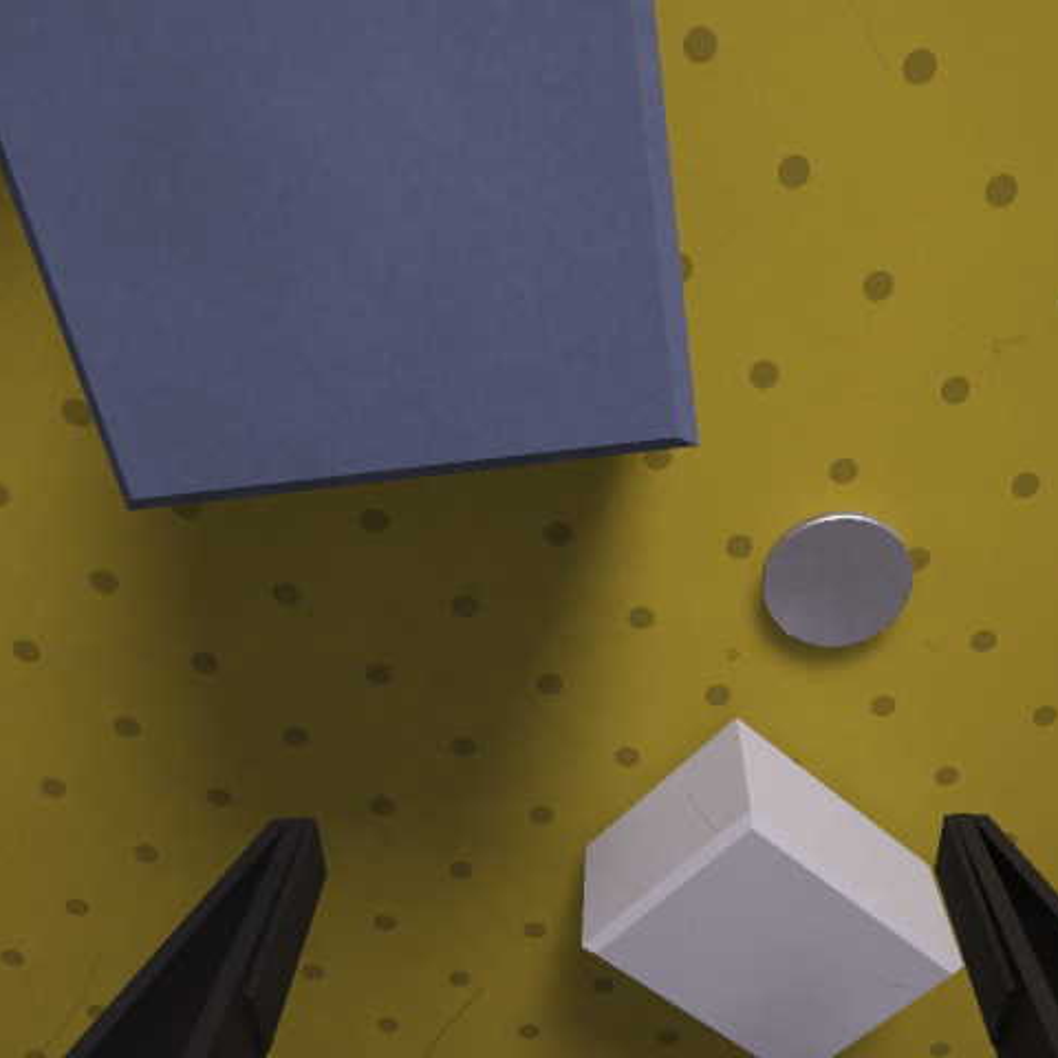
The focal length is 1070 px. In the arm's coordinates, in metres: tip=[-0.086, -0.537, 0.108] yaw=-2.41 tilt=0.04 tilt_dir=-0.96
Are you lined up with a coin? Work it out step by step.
Coin: pixel (836, 578)
Going straight down, the gripper lands at: (629, 601)
Error right in the image ≈ 0.025 m
Error up in the image ≈ 0.004 m
Image right, in the arm's axes = (cos(yaw), sin(yaw)) = (cos(-2.41), sin(-2.41)) = (-0.744, -0.668)
Image up, in the arm's axes = (-sin(yaw), cos(yaw)) = (0.668, -0.744)
Move = error right · image right + error up · image up = 0.025 · (-0.744, -0.668) + 0.004 · (0.668, -0.744) = (-0.016, -0.020) m
Goal = tip + move = (-0.086, -0.537) + (-0.016, -0.020) = (-0.102, -0.557) m
Length of the move = √((-0.016)² + (-0.020)²) = 0.026 m
Lined up (within 0.02 m)? 0.026 ≥ 0.02, so no
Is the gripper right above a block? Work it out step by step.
Block: pixel (765, 904)
Going straight down, the gripper lands at: (629, 601)
Error right in the image ≈ 0.017 m
Error up in the image ≈ -0.031 m
Image right, in the arm's axes = (cos(yaw), sin(yaw)) = (cos(-2.41), sin(-2.41)) = (-0.744, -0.668)
Image up, in the arm's axes = (-sin(yaw), cos(yaw)) = (0.668, -0.744)
Move = error right · image right + error up · image up = 0.017 · (-0.744, -0.668) + (-0.031) · (0.668, -0.744) = (-0.033, 0.012) m
Goal = tip + move = (-0.086, -0.537) + (-0.033, 0.012) = (-0.119, -0.525) m
Length of the move = √((-0.033)² + 0.012²) = 0.035 m
Lined up (within 0.02 m)? 0.035 ≥ 0.02, so no
